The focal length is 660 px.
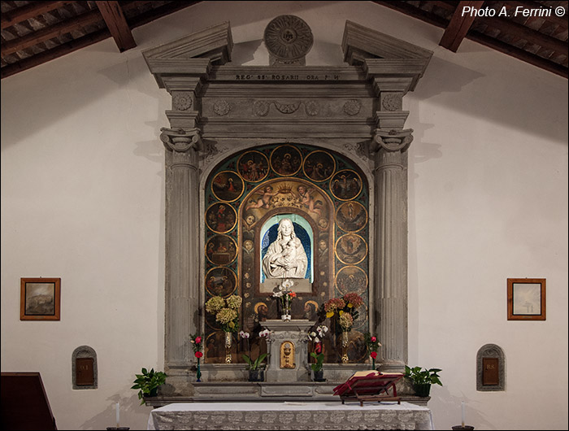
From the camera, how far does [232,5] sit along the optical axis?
9203 mm

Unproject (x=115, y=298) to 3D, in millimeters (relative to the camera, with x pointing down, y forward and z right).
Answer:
(1079, 8594, -2194)

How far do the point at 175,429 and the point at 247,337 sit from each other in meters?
2.29

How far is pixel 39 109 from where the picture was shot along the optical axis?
884cm

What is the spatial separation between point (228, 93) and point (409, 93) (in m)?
2.43

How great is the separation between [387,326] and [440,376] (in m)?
1.00

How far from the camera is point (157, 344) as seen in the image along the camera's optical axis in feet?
28.0

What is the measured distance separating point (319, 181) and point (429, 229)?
1.60 metres

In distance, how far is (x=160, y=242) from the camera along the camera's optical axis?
8.68 metres

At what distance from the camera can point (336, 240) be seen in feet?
29.1

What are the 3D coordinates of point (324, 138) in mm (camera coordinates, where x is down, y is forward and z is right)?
(-1019, 8805, 534)

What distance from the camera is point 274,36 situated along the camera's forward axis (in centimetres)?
888

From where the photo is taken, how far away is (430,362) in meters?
8.57

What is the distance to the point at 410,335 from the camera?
8609 millimetres

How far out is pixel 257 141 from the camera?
28.9 ft

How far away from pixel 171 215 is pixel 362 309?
9.06 feet

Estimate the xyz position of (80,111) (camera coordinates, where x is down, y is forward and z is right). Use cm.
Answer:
(-138, 886, -273)

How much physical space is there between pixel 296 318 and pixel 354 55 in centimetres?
352
